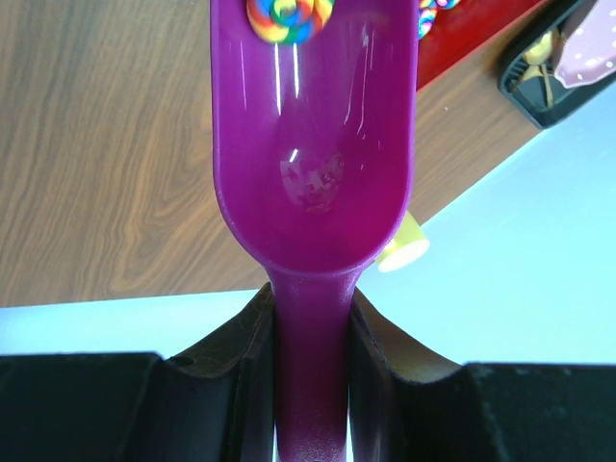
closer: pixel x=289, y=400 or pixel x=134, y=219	Pixel x=289, y=400
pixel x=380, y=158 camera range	4.6 inches
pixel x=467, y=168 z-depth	24.6 inches
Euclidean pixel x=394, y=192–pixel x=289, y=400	2.7 inches
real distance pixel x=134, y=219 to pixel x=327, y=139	13.4 inches
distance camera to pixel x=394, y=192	4.4 inches
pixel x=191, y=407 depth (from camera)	1.9 inches
